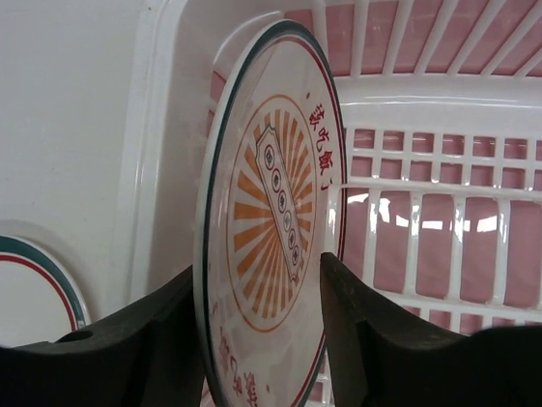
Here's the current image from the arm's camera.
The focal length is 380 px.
1. Need the farther of the spot at (221, 314) and the spot at (33, 282) from the camera. Reply in plain English.
The spot at (33, 282) is further.
2. What's the depth of the spot at (32, 23) in this frame? Reply in plain English.
I'd estimate 33.8 centimetres.
3. What distance is there between the spot at (431, 283) and the spot at (32, 23)? Reply in plain English.
Roughly 38.8 centimetres.
4. How far is the spot at (101, 232) from where the picture was taken? Reply in plain English.
It's 31.4 centimetres away.
5. What's the distance to the spot at (473, 189) from the camera position? Reply in plain English.
25.0 centimetres from the camera.
6. Nearer to camera: the spot at (431, 283), or the spot at (413, 399)? Reply in plain English.
Pretty sure it's the spot at (413, 399).
